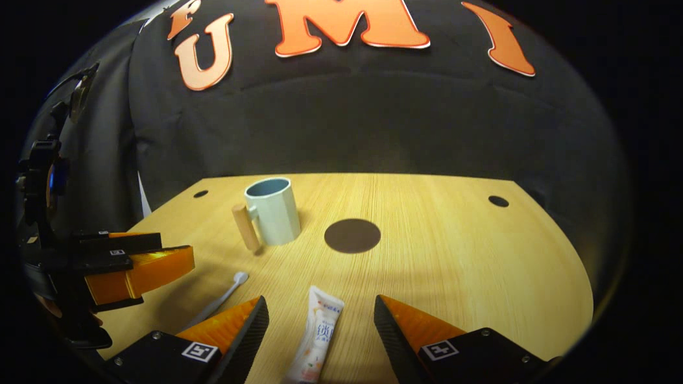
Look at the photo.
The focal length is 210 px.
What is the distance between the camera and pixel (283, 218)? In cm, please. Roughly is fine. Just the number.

33

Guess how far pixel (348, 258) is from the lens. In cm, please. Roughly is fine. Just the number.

31

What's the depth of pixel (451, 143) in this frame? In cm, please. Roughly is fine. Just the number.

55

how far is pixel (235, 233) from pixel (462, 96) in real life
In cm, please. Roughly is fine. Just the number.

67

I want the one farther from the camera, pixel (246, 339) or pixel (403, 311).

pixel (403, 311)

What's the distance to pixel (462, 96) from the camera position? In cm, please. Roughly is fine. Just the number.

45

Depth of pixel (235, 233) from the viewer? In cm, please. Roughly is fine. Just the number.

38

